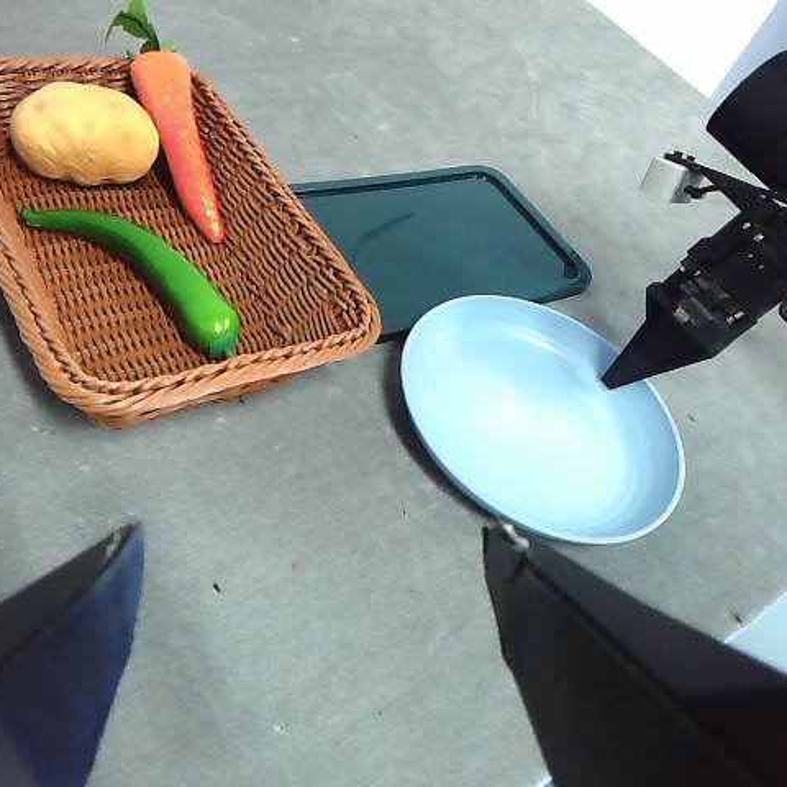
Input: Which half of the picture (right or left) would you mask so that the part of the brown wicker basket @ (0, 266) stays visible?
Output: right
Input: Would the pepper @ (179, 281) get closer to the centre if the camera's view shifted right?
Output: no
